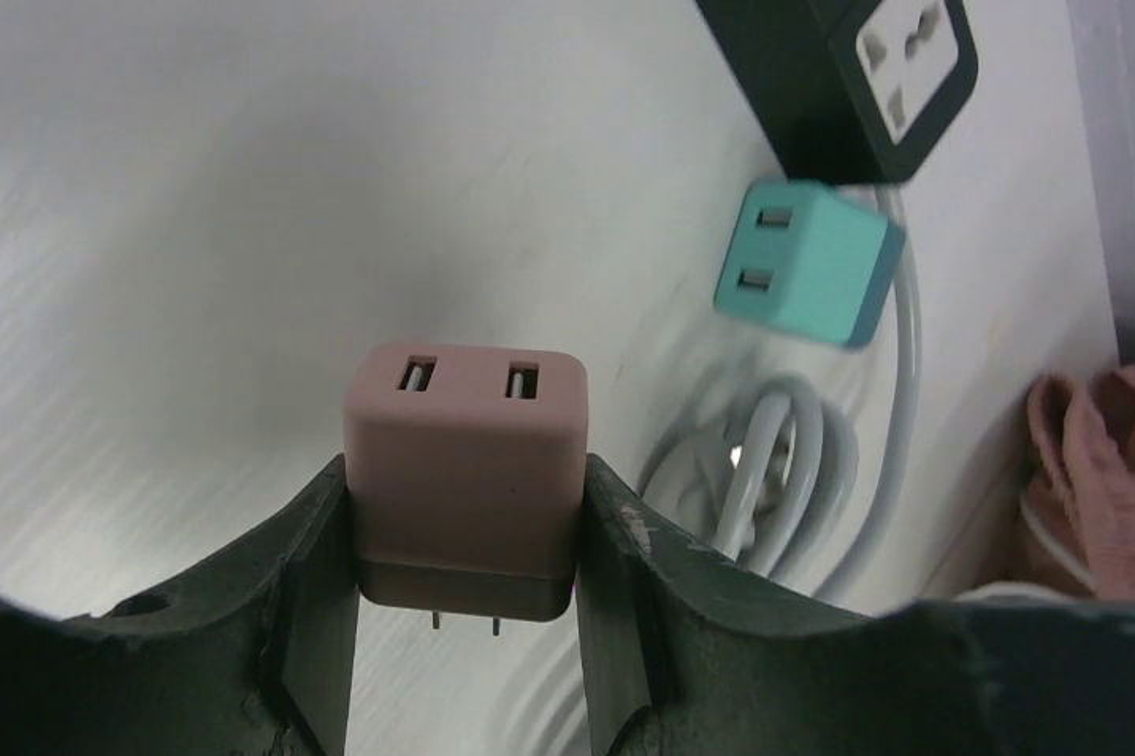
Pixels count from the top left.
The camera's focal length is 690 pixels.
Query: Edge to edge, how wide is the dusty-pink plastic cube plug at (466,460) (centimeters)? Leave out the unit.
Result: 3.9
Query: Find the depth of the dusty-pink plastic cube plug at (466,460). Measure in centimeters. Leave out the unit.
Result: 10.9
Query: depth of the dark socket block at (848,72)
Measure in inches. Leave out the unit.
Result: 6.7
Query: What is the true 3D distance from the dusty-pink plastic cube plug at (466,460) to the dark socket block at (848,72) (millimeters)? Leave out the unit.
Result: 144
